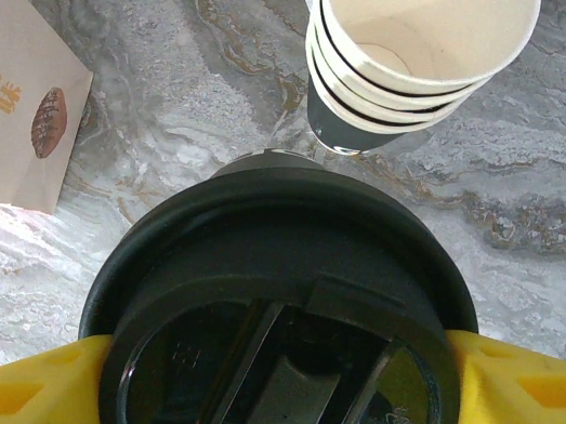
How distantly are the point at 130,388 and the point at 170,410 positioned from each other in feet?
0.039

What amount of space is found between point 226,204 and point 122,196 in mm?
245

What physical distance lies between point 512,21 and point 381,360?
0.520 ft

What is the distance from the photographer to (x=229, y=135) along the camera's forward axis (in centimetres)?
31.2

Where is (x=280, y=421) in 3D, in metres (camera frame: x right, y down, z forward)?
(0.000, 0.042, 0.086)

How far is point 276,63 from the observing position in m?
0.321

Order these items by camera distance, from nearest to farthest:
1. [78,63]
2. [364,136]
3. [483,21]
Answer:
[483,21], [364,136], [78,63]

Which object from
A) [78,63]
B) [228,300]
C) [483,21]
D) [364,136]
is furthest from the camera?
[78,63]

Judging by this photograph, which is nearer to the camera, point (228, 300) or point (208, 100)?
point (228, 300)

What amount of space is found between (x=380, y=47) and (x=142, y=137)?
179 mm

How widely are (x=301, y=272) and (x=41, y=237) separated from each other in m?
0.287

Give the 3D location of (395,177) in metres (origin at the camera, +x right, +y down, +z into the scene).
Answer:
(0.084, -0.025, 0.316)

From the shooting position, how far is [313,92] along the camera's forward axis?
0.802 ft

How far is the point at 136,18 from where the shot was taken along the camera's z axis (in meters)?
0.319

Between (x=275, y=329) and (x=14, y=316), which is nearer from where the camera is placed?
(x=275, y=329)

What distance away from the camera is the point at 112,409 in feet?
0.259

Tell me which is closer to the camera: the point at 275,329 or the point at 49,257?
the point at 275,329

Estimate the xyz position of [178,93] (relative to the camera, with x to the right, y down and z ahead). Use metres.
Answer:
(-0.079, -0.089, 0.314)

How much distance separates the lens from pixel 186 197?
8.2 centimetres

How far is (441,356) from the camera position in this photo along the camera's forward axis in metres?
0.074

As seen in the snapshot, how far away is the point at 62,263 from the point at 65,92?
11.9 cm

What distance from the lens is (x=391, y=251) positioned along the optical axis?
3.39 inches

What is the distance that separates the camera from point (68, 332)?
0.291 meters
